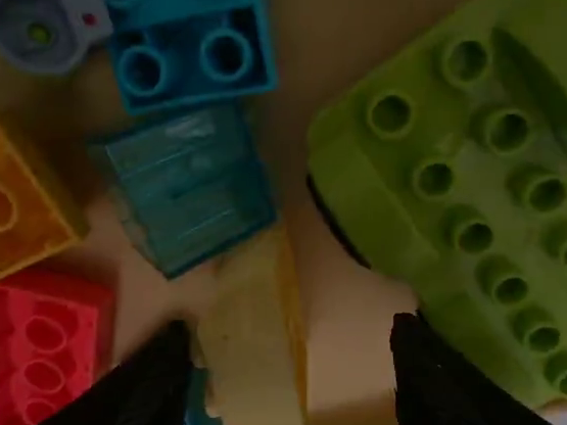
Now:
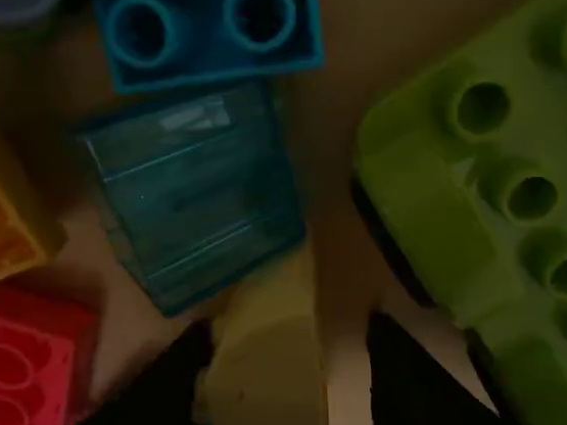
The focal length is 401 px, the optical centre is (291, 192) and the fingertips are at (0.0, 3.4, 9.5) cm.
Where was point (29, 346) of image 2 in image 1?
[62, 317]
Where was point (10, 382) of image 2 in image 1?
[48, 347]
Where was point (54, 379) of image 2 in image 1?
[83, 342]
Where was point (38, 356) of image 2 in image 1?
[69, 324]
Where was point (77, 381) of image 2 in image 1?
[100, 344]
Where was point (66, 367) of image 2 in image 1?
[92, 331]
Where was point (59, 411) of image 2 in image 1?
[88, 369]
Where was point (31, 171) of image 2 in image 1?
[59, 176]
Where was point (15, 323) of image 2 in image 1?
[51, 297]
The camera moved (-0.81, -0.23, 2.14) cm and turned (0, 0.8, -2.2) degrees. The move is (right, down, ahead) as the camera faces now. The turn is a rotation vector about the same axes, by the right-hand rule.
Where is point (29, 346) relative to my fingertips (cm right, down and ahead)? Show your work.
In image 1: (62, 317)
Lens distortion: small
Corrected for the turn = (62, 317) rotated by (0, -0.8, 2.2) degrees = (50, 309)
Disparity in y = 309 − 346 = -37 px
Pixels from centre = 309 − 192 = 117 px
Depth = (focal length × move down − pixels from centre × move ahead) / disparity = (401 × (-0.23) − 117 × 2.14) / (-37) = (-92.23 − 250.38) / (-37) = -342.61 / (-37) = 9.3 cm
Right of the camera = (x − centre x) × depth / focal length = (29 − 291) × 9.3 / 401 = -6.1 cm
Down from the camera = (y − centre y) × depth / focal length = (346 − 192) × 9.3 / 401 = 3.6 cm
From the fingertips = (right, down, depth) − fingertips = (-6.1, 3.6, 9.3) − (0.0, 3.4, 9.5) = (-6.1, 0.2, -0.2) cm
Between the fingers? no
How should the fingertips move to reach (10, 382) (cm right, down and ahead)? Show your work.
In image 1: (48, 347)
Lens distortion: small
Corrected for the turn = (48, 347) rotated by (0, -0.8, 2.2) degrees = (34, 339)
Disparity in y = 339 − 382 = -43 px
Pixels from centre = 339 − 192 = 147 px
Depth = (focal length × move down − pixels from centre × move ahead) / disparity = (401 × (-0.23) − 147 × 2.14) / (-43) = (-92.23 − 314.58) / (-43) = -406.81 / (-43) = 9.5 cm
Right of the camera = (x − centre x) × depth / focal length = (10 − 291) × 9.5 / 401 = -6.7 cm
Down from the camera = (y − centre y) × depth / focal length = (382 − 192) × 9.5 / 401 = 4.5 cm
From the fingertips = (right, down, depth) − fingertips = (-6.7, 4.5, 9.5) − (0.0, 3.4, 9.5) = (-6.7, 1.1, 0.0) cm
Between the fingers? no
